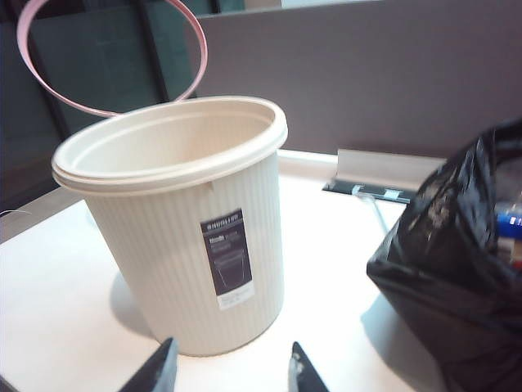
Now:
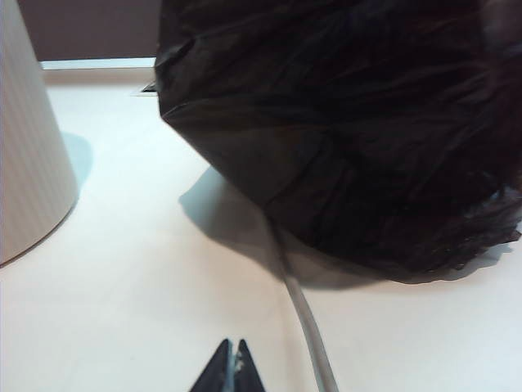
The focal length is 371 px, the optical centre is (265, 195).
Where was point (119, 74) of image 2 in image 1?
[303, 162]
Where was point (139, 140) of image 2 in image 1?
[324, 243]
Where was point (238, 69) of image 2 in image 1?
[445, 286]
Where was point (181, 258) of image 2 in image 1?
[365, 379]
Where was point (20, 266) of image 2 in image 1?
[251, 349]
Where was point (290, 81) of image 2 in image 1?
[486, 307]
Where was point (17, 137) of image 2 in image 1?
[268, 267]
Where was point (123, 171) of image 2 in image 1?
[315, 275]
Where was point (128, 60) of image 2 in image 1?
[312, 152]
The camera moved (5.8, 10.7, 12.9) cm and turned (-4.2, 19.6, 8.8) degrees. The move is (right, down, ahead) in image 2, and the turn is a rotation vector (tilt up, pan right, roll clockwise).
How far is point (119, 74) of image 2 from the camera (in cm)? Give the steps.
In image 1: (303, 162)
Lens distortion: small
Without the rotation = (303, 162) rotated by (4.2, -19.6, -8.8) degrees = (166, 137)
Parallax in y = 137 - 74 = 63 px
Pixels from centre = 137 - 195 = -58 px
Depth = (focal length * move down - pixels from centre * move ahead) / parallax = (371 * 10.7 - (-58) * 12.9) / 63 = (3969.7 - (-748.2)) / 63 = 4717.9 / 63 = 74.9 cm
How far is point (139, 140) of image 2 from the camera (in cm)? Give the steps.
In image 1: (324, 243)
Lens distortion: small
Without the rotation = (324, 243) rotated by (4.2, -19.6, -8.8) degrees = (201, 216)
Parallax in y = 216 - 140 = 76 px
Pixels from centre = 216 - 195 = 21 px
Depth = (focal length * move down - pixels from centre * move ahead) / parallax = (371 * 10.7 - 21 * 12.9) / 76 = (3969.7 - 270.9) / 76 = 3698.8 / 76 = 48.7 cm
